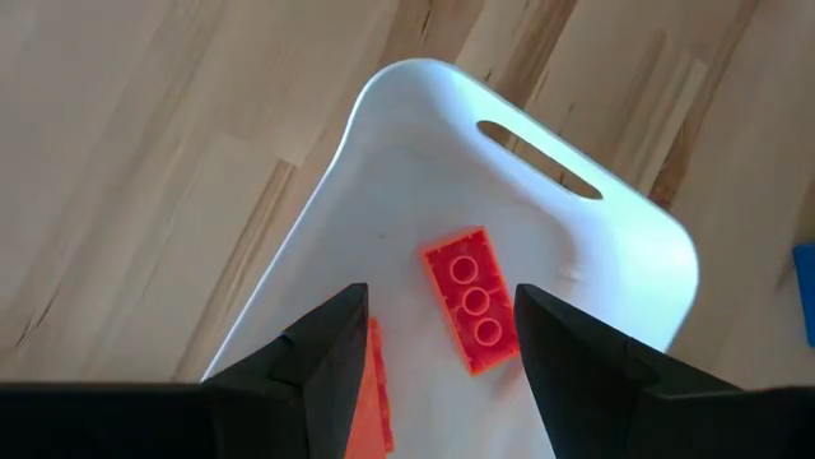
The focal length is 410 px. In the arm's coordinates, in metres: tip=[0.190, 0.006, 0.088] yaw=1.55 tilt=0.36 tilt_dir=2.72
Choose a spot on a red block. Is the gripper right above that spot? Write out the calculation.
Red block: pixel (460, 260)
Where the gripper would land: (402, 268)
Offset right in the image ≈ 0.025 m
Offset up in the image ≈ 0.006 m
Image right, in the arm's axes = (cos(yaw), sin(yaw)) = (cos(1.55), sin(1.55)) = (0.021, 1.000)
Image up, in the arm's axes = (-sin(yaw), cos(yaw)) = (-1.000, 0.021)
Move = offset right × image right + offset up × image up = 0.025 × (0.021, 1.000) + 0.006 × (-1.000, 0.021) = (-0.005, 0.025) m
Target = tip + move = (0.190, 0.006) + (-0.005, 0.025) = (0.185, 0.031) m
Length of the move = √((-0.005)² + 0.025²) = 0.025 m
Lined up (within 0.02 m)? 0.025 ≥ 0.02, so no
